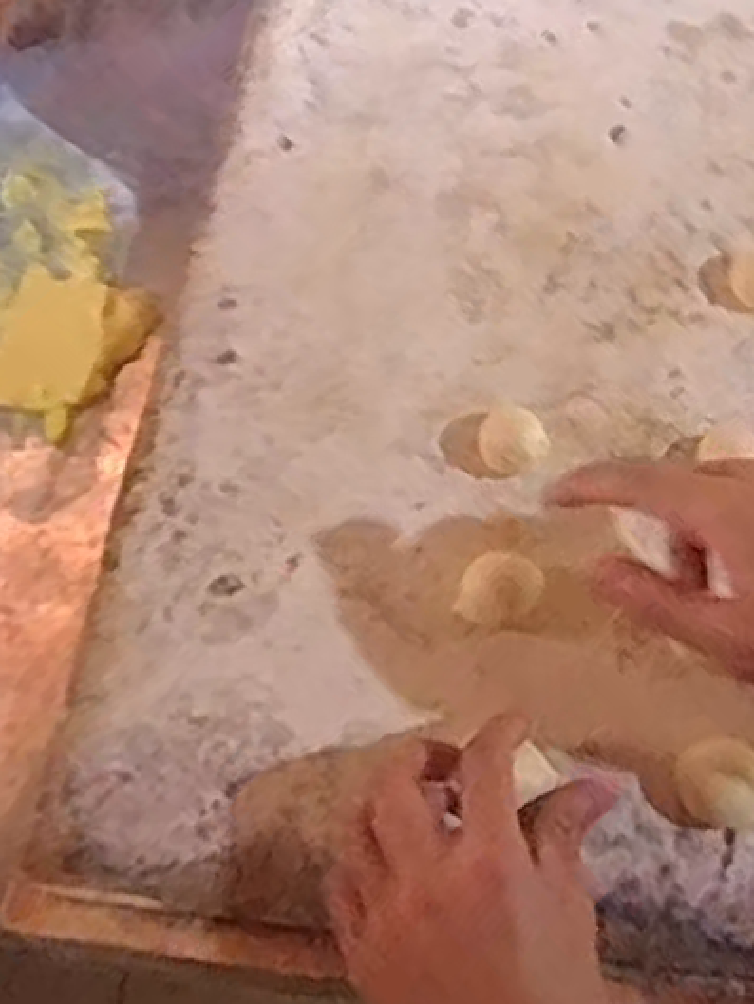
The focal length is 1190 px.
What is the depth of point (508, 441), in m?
0.540
